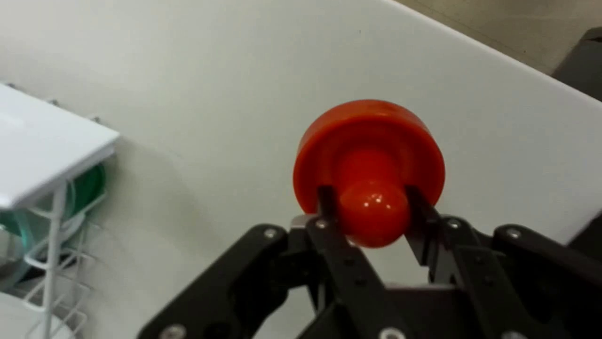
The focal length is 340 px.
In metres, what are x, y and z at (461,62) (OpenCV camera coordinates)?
(0.107, -0.074, 0.234)

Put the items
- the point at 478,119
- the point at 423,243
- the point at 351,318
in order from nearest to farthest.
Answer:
the point at 351,318 < the point at 423,243 < the point at 478,119

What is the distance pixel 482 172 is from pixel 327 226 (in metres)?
0.193

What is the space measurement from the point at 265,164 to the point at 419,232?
0.168 m

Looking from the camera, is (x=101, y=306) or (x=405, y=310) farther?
(x=101, y=306)

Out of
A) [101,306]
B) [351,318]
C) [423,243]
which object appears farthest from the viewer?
[101,306]

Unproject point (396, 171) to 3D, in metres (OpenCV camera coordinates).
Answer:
(0.041, 0.000, 0.154)

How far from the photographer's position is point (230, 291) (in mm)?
92

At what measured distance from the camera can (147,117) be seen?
0.278m

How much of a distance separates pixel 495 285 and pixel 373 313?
1.41 inches

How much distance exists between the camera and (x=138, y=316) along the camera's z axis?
38.6 cm

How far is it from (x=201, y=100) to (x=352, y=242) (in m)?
0.177

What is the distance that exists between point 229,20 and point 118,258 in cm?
26.3

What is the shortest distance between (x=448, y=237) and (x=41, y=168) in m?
0.206

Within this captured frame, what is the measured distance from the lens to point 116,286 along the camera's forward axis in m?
0.369

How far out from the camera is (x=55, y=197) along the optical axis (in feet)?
0.662

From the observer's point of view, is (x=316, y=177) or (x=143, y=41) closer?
(x=316, y=177)

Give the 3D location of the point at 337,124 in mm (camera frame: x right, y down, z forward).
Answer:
(15, -21, 154)

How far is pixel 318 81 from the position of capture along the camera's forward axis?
9.83 inches

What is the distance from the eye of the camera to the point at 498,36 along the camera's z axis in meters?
1.052

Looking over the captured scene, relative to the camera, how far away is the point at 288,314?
35.8 centimetres

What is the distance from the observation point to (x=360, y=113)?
0.499ft

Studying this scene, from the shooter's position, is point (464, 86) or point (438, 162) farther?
point (464, 86)
